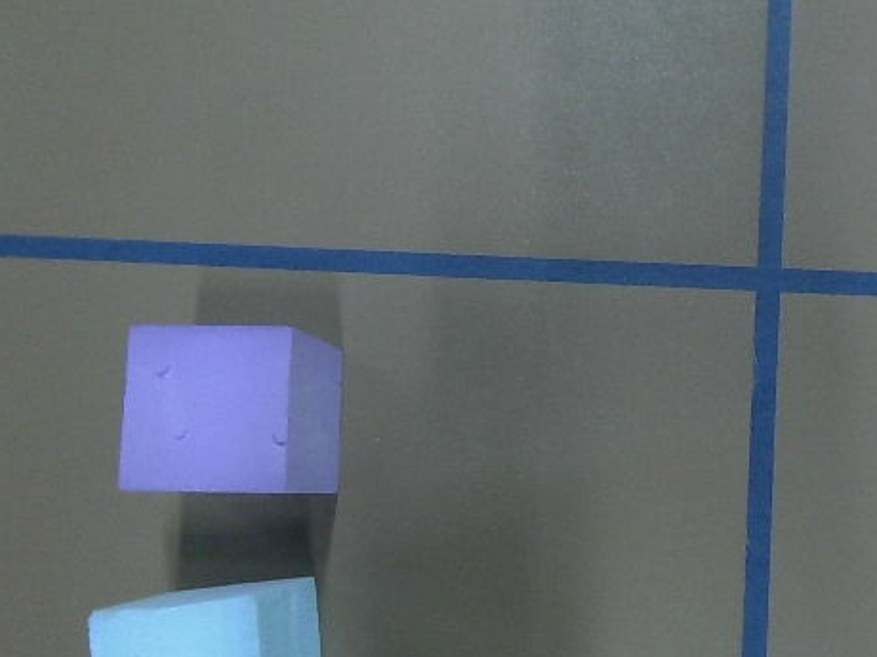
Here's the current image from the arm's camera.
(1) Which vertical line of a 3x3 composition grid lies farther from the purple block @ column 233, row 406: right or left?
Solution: right
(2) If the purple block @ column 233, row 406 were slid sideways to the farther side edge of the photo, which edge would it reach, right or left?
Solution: right
